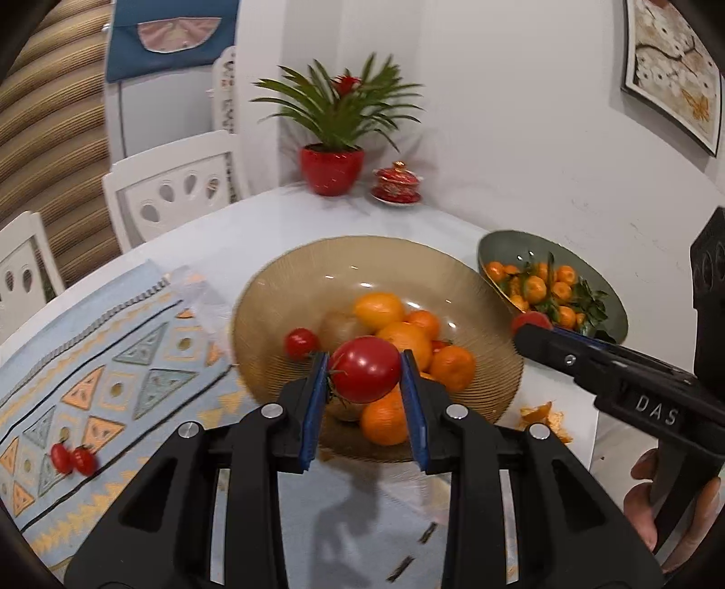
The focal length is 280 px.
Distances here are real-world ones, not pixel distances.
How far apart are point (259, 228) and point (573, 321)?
0.553 meters

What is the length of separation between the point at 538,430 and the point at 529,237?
1.494 feet

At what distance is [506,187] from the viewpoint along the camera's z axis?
20.33 inches

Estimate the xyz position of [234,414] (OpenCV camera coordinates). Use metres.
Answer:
(-0.113, 0.109, 0.210)

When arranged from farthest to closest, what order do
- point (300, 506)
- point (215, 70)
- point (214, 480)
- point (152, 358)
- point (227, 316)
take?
point (215, 70) > point (227, 316) > point (152, 358) > point (300, 506) > point (214, 480)

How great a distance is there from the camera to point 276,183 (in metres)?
0.673

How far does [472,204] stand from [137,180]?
2.506 feet

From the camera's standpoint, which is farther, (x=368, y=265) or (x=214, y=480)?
(x=368, y=265)

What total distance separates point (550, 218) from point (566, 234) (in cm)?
5.0

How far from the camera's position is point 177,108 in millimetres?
697

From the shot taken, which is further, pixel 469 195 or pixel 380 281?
pixel 469 195

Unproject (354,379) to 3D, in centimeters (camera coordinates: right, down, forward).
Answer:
(-0.3, 3.5, 10.6)

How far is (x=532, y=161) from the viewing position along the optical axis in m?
0.452

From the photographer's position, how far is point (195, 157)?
1.731ft

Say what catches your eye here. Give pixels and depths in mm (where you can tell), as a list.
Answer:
- cloth (113, 363)
- tomato (365, 369): 106 mm

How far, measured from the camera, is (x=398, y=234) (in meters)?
0.521

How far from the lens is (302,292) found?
1.025ft

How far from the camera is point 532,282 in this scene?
314mm
